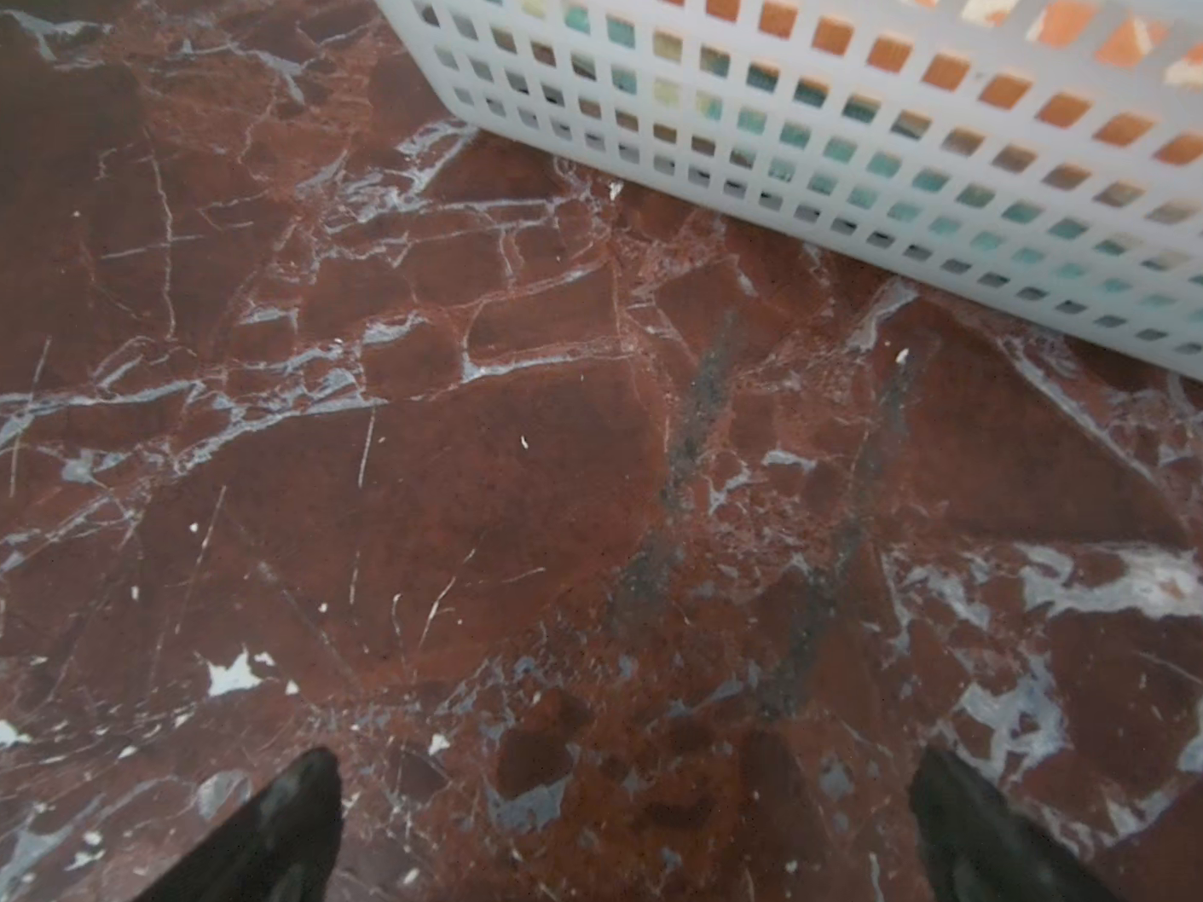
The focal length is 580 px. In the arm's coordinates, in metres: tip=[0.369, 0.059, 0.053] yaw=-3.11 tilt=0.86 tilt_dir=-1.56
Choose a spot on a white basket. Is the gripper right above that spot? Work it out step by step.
White basket: pixel (911, 157)
Where the gripper would land: (610, 753)
Error right in the image ≈ 0.066 m
Error up in the image ≈ 0.114 m
Image right, in the arm's axes = (cos(yaw), sin(yaw)) = (cos(-3.11), sin(-3.11)) = (-1.000, -0.032)
Image up, in the arm's axes = (-sin(yaw), cos(yaw)) = (0.032, -1.000)
Move = error right × image right + error up × image up = 0.066 × (-1.000, -0.032) + 0.114 × (0.032, -1.000) = (-0.062, -0.116) m
New position = tip + move = (0.369, 0.059) + (-0.062, -0.116) = (0.307, -0.057) m
Length of the move = √((-0.062)² + (-0.116)²) = 0.132 m
Lined up (within 0.02 m)? 0.132 ≥ 0.02, so no
